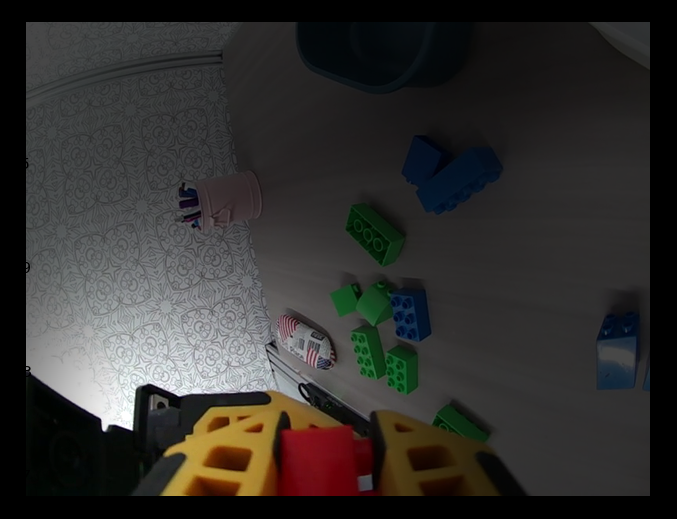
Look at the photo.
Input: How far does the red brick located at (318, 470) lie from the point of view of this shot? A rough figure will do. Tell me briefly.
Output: Its depth is about 7 cm.
